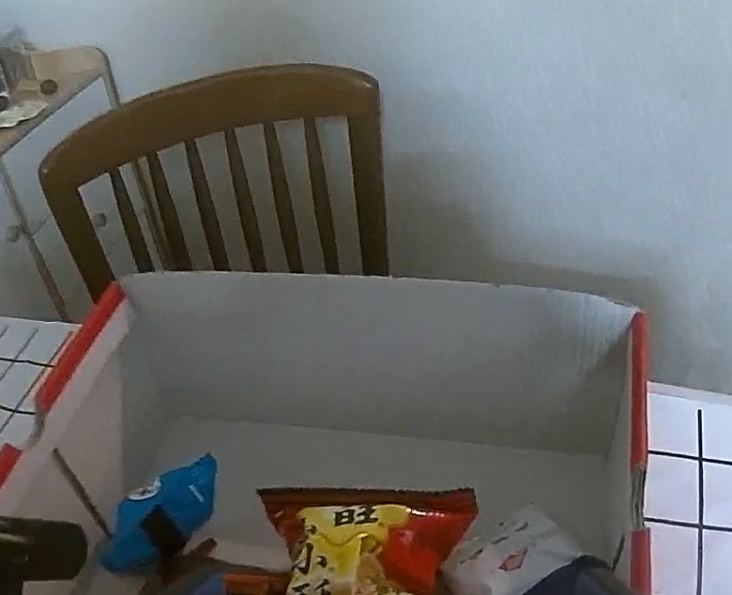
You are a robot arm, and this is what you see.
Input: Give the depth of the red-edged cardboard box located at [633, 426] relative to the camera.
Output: ~10.3 in
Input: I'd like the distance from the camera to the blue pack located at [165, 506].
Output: ~12.4 in
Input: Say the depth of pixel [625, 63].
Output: ~36.0 in
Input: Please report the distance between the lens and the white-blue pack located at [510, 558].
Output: ~11.2 in
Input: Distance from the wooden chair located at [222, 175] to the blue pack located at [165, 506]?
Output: ~28.3 in
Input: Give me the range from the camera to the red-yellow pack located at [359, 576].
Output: ~10.5 in
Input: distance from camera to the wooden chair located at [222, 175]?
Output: ~38.3 in
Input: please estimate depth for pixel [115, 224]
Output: ~37.2 in
